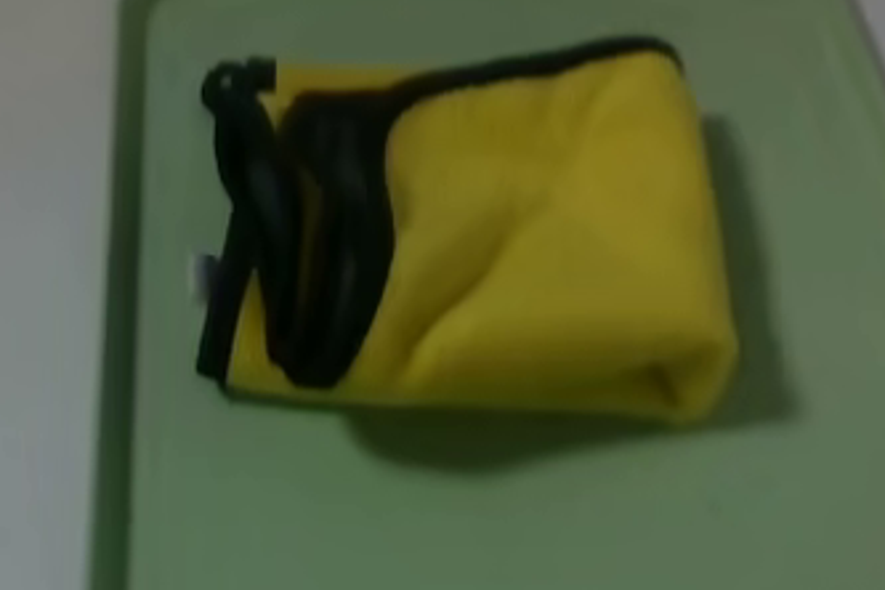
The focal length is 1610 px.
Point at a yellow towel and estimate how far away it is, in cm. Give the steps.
Location: (485, 235)
Edge pixels: (232, 221), (718, 231)
Size in pixels = sqrt((718 - 232)^2 + (231 - 221)^2) = 486 px
Actual size: about 14.6 cm
Depth = focal length * actual size / size in pixels = 1610 * 14.6 / 486 = 48.4 cm
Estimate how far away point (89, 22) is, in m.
0.64
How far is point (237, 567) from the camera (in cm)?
47.1
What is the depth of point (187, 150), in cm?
59.0
